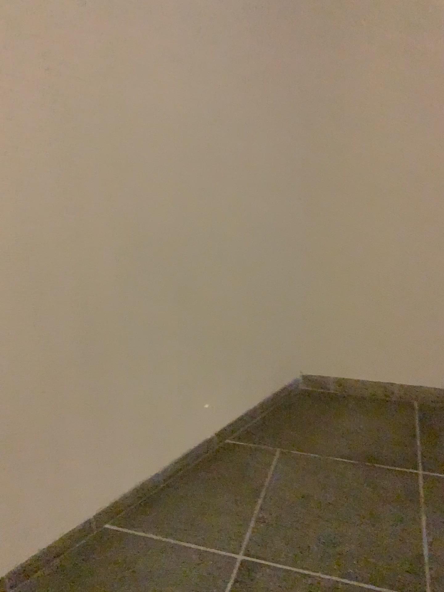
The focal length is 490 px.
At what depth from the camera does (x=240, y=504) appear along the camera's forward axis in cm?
175

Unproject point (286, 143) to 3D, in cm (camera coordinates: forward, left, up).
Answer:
(219, -29, 65)

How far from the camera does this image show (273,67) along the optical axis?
2.04 m

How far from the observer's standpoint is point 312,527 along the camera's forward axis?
5.34ft

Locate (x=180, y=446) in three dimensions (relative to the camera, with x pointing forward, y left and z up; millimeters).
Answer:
(1963, 162, -626)

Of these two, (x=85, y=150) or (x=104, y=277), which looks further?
(x=104, y=277)

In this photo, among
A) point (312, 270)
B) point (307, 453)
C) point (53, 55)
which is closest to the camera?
point (53, 55)

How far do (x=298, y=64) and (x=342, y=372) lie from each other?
4.83 feet

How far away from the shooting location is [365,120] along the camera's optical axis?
2.13 m

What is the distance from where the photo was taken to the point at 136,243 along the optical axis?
1622 mm

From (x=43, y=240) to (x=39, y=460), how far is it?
66 cm

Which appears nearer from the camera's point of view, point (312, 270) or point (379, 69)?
point (379, 69)

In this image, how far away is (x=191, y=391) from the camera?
197 centimetres

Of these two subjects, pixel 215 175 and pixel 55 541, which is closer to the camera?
pixel 55 541

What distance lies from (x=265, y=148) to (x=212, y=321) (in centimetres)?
77

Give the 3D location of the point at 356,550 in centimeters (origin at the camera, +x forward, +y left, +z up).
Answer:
(153, -42, -81)

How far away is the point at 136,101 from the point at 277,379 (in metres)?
1.50

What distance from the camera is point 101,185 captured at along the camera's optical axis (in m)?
1.48

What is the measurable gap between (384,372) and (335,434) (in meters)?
0.50

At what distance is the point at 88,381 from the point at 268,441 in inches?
35.5

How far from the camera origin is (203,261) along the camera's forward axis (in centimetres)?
189

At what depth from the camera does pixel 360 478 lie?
1854 mm

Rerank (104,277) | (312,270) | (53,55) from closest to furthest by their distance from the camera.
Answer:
(53,55)
(104,277)
(312,270)
